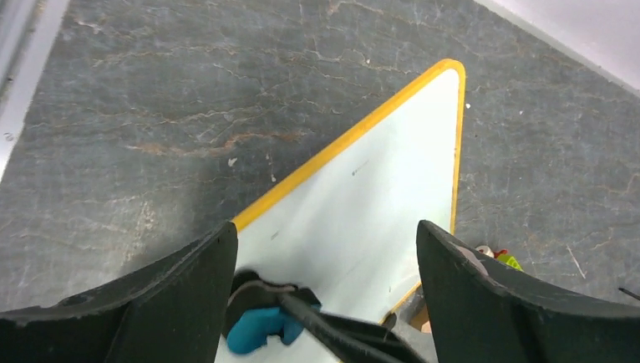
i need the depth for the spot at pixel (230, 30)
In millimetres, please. Close to 389 millimetres.
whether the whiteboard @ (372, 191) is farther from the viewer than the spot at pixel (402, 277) no
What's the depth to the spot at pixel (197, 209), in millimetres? Roughly 373 millimetres.
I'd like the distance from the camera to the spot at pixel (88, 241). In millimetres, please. That's 341 millimetres.
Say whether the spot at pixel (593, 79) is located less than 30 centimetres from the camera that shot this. no
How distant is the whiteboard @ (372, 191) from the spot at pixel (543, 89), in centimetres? Looks like 44 centimetres.
